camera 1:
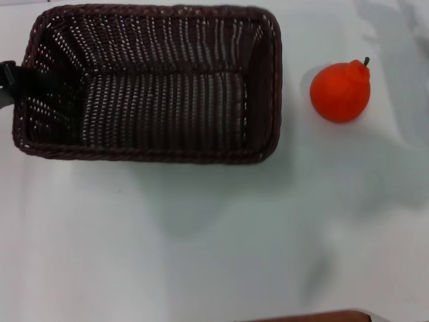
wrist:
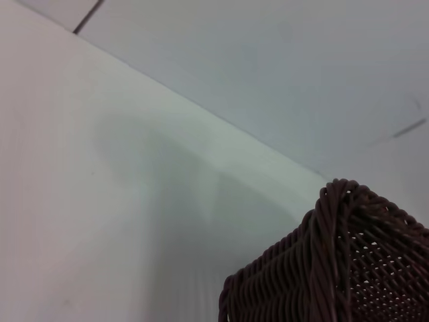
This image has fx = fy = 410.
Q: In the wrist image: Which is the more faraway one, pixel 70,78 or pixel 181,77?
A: Pixel 181,77.
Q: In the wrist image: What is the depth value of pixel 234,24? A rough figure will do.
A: 38cm.
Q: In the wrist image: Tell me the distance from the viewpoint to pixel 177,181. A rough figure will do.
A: 39cm.
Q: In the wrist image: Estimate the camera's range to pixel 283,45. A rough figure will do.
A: 40cm.
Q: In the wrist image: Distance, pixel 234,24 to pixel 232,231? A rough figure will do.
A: 20cm.
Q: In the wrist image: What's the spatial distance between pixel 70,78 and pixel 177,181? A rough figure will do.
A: 13cm.
